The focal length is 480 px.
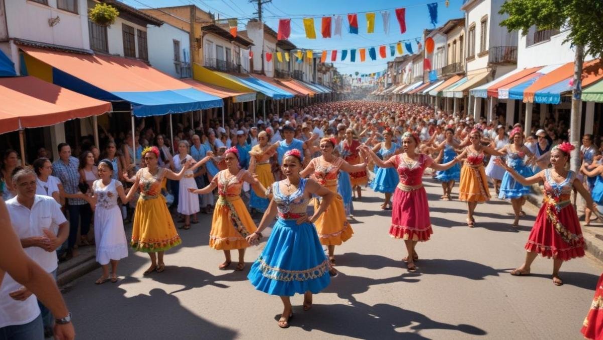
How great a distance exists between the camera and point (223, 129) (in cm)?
1479

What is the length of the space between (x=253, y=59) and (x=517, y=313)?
32223mm

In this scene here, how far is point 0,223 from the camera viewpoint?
7.21ft

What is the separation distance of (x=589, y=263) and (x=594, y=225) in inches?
80.6

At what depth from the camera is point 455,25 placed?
33.6m

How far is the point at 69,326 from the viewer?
256 cm

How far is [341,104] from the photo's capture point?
65.2m

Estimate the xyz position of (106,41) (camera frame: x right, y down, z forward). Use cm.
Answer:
(-593, -390, 1463)

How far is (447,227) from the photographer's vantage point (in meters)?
8.98

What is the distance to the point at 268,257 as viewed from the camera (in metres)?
4.98

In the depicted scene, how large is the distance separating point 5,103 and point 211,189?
3.46 metres

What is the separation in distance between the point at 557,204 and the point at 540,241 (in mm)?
504

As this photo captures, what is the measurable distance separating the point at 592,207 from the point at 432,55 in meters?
44.5

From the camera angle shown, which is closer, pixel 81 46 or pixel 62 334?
pixel 62 334

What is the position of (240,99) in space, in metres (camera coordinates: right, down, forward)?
(-2.37, -2.72, 18.64)

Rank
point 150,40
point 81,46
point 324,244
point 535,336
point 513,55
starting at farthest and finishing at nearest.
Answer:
point 513,55
point 150,40
point 81,46
point 324,244
point 535,336

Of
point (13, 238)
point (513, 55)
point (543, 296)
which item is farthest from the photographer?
point (513, 55)

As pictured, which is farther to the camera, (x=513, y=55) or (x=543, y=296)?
(x=513, y=55)

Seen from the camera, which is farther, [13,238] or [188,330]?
[188,330]

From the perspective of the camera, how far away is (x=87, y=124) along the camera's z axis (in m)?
13.6

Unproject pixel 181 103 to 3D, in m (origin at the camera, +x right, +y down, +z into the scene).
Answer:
(-2.98, -1.65, 11.95)

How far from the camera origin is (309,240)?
498 centimetres

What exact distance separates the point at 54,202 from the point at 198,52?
1985 centimetres
